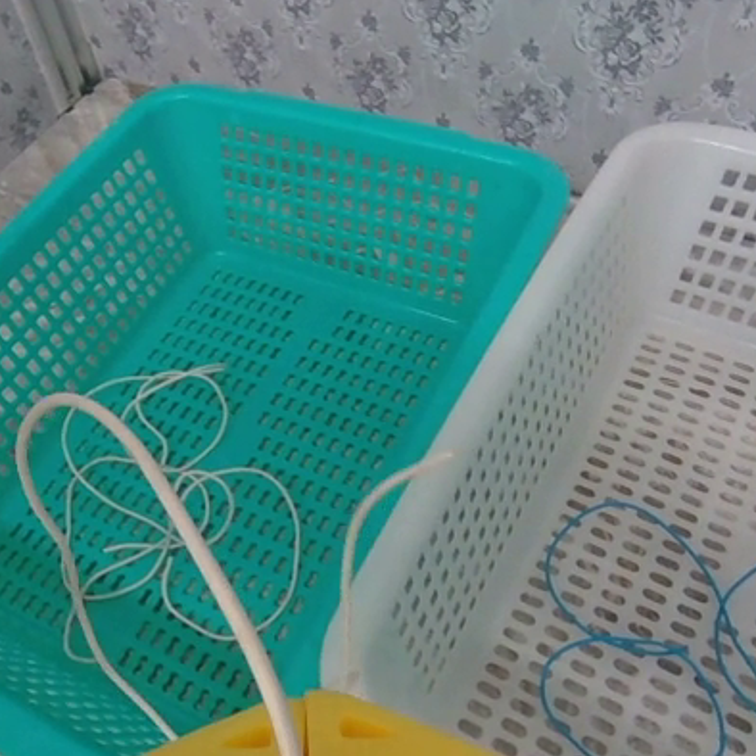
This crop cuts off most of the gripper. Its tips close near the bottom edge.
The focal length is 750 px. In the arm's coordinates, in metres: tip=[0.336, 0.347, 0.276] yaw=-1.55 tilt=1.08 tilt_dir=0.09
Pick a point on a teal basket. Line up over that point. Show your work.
Teal basket: pixel (342, 256)
Spot straight below the gripper: below the picture
Error right in the picture: about 0.002 m
Error up in the picture: about 0.346 m
Picture right, in the arm's axes = (cos(yaw), sin(yaw)) = (cos(-1.55), sin(-1.55)) = (0.021, -1.000)
Picture up, in the arm's axes = (-sin(yaw), cos(yaw)) = (1.000, 0.021)
Move = error right * picture right + error up * picture up = 0.002 * (0.021, -1.000) + 0.346 * (1.000, 0.021) = (0.346, 0.005) m
Goal = tip + move = (0.336, 0.347) + (0.346, 0.005) = (0.682, 0.352) m
Length of the move = sqrt(0.346^2 + 0.005^2) = 0.346 m
Already lined up (within 0.02 m)? 0.346 >= 0.02, so no
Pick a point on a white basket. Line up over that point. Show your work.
White basket: pixel (697, 361)
Spot straight below the gripper: below the picture
Error right in the picture: about 0.192 m
Error up in the picture: about 0.253 m
Picture right, in the arm's axes = (cos(yaw), sin(yaw)) = (cos(-1.55), sin(-1.55)) = (0.021, -1.000)
Picture up, in the arm's axes = (-sin(yaw), cos(yaw)) = (1.000, 0.021)
Move = error right * picture right + error up * picture up = 0.192 * (0.021, -1.000) + 0.253 * (1.000, 0.021) = (0.257, -0.187) m
Goal = tip + move = (0.336, 0.347) + (0.257, -0.187) = (0.593, 0.160) m
Length of the move = sqrt(0.257^2 + (-0.187)^2) = 0.318 m
Already lined up (within 0.02 m)? 0.318 >= 0.02, so no
